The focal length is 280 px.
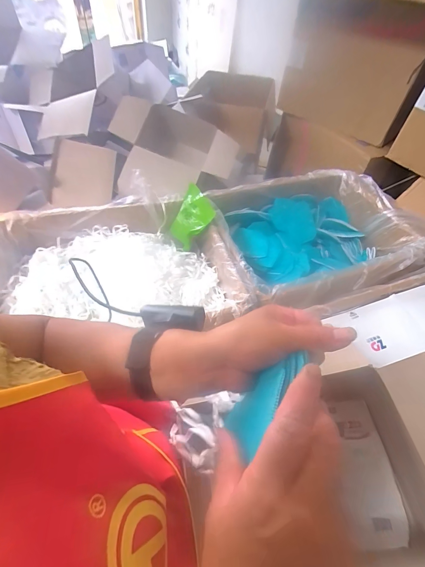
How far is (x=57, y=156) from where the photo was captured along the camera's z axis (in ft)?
3.454

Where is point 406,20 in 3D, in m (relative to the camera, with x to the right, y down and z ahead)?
(0.625, -0.844, 0.896)

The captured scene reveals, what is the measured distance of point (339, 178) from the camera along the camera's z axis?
1035 millimetres

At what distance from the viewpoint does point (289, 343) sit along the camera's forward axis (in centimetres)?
23.6

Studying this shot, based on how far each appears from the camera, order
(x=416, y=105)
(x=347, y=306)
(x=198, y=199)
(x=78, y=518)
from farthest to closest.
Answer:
(x=416, y=105) → (x=198, y=199) → (x=347, y=306) → (x=78, y=518)

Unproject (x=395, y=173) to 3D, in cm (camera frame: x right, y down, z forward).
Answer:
(76.4, -45.8, 116.5)

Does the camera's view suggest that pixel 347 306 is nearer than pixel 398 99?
Yes

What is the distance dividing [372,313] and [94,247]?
0.760 m

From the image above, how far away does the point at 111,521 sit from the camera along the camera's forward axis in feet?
0.603

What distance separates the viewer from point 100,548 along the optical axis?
0.551ft

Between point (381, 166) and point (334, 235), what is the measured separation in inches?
17.47

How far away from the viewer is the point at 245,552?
0.460 ft

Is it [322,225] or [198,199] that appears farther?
[322,225]

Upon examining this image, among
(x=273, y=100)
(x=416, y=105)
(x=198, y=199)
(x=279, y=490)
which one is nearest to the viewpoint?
(x=279, y=490)

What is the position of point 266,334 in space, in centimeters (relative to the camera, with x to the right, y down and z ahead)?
(4.6, 4.3, 23.9)

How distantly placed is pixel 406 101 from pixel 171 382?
1.349m

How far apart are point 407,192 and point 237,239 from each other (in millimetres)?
746

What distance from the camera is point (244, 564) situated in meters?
0.139

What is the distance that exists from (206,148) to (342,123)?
2.396ft

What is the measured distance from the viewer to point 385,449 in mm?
424

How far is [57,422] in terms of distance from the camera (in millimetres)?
191

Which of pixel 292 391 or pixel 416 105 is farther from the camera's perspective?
pixel 416 105

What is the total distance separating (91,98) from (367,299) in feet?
3.902
